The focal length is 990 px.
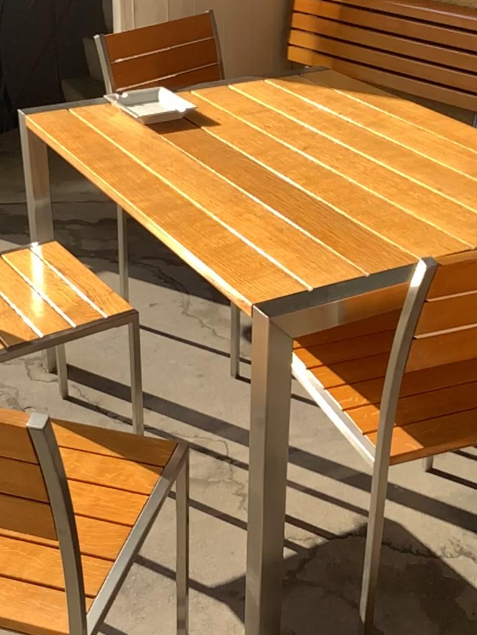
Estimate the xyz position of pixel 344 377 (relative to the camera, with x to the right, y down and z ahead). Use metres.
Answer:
(0.21, 0.12, 1.96)

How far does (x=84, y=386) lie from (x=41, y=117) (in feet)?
2.49

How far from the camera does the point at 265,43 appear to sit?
12.5 ft

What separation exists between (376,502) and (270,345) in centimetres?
36

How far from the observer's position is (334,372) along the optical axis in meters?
1.97

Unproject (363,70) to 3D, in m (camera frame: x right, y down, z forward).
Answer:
(0.45, -0.89, 3.59)

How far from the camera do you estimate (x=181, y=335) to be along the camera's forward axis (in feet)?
9.77

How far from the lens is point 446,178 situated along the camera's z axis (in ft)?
6.70

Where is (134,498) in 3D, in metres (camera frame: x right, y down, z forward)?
(-0.17, 0.29, 1.60)

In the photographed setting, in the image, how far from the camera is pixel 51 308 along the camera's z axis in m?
2.09

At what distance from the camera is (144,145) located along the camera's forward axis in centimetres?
219

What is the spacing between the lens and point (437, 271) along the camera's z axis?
4.87 ft

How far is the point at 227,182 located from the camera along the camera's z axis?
6.57 ft

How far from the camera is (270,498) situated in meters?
2.05
